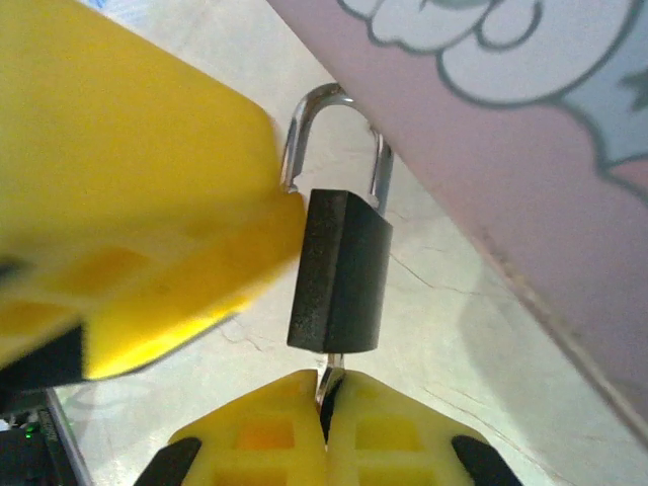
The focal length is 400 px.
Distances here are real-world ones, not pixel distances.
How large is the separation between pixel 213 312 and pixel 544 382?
86 millimetres

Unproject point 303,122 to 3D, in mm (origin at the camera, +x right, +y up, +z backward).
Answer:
(-3, 26, -86)

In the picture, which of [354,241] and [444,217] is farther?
[444,217]

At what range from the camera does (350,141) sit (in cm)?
16.5

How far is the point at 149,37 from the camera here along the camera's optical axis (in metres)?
0.363

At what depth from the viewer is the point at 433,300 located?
127 mm

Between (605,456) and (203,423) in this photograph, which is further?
(605,456)

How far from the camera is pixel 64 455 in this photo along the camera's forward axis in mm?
316

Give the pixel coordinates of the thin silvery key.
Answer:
(329, 372)

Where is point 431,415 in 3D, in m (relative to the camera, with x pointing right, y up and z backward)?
(0.020, -0.030, -0.070)

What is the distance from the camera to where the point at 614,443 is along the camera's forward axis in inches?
3.56

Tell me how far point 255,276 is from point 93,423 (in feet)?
0.922

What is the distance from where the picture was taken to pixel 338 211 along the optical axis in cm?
7.0

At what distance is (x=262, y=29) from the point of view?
0.229 m

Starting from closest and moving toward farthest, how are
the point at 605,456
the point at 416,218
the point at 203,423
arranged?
the point at 203,423, the point at 605,456, the point at 416,218

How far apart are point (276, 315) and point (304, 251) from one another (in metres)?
0.109

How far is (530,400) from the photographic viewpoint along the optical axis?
0.103 m

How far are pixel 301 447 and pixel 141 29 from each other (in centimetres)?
43.7
